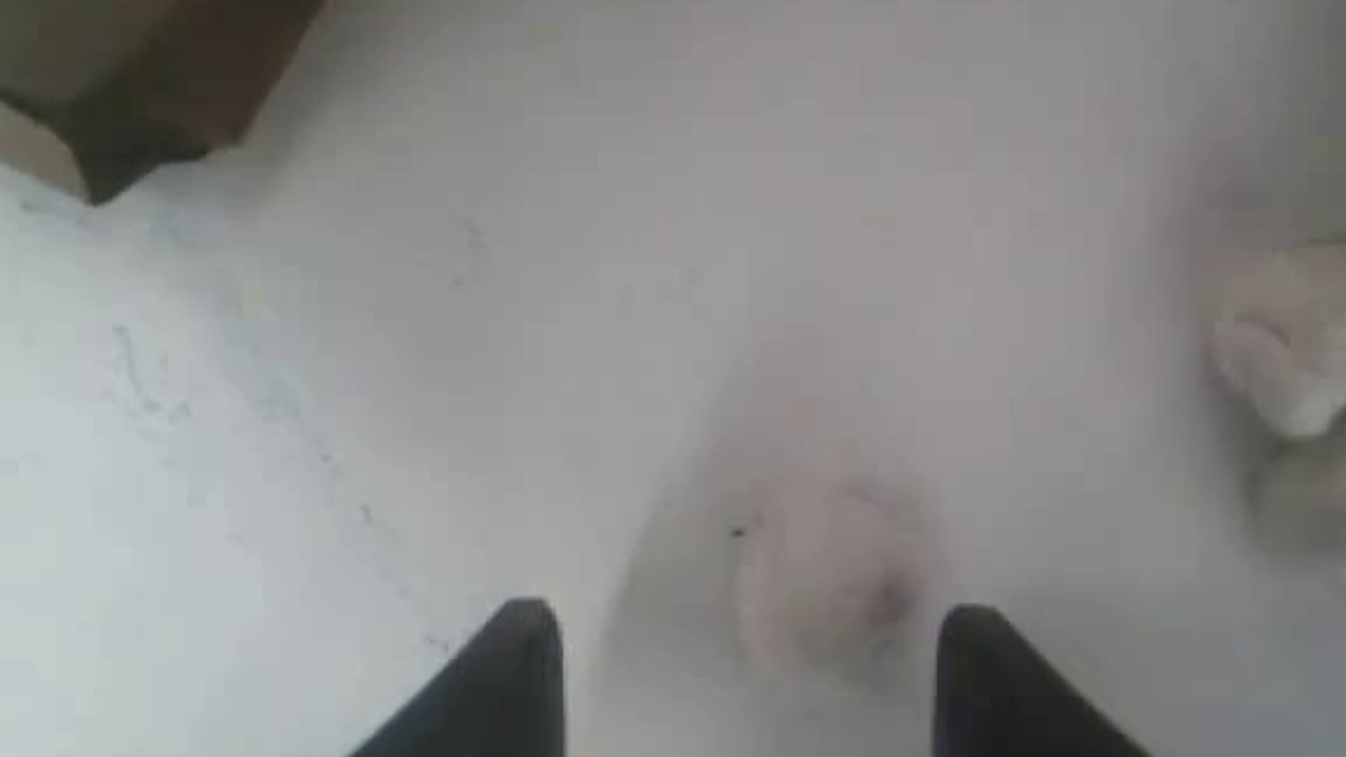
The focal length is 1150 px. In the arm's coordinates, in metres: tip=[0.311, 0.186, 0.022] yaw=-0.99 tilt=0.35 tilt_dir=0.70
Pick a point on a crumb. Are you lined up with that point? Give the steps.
Crumb: pixel (823, 568)
Spot straight below the gripper: (742, 658)
Offset right in the picture ≈ 0.009 m
Offset up in the picture ≈ 0.011 m
Picture right, in the arm's axes = (cos(yaw), sin(yaw)) = (cos(-0.99), sin(-0.99)) = (0.549, -0.836)
Picture up, in the arm's axes = (-sin(yaw), cos(yaw)) = (0.836, 0.549)
Move = offset right · picture right + offset up · picture up = 0.009 · (0.549, -0.836) + 0.011 · (0.836, 0.549) = (0.014, -0.001) m
Goal = tip + move = (0.311, 0.186) + (0.014, -0.001) = (0.325, 0.185) m
Distance to move = √(0.014² + (-0.001)²) = 0.014 m
Lined up (within 0.02 m)? 0.014 < 0.02, so yes
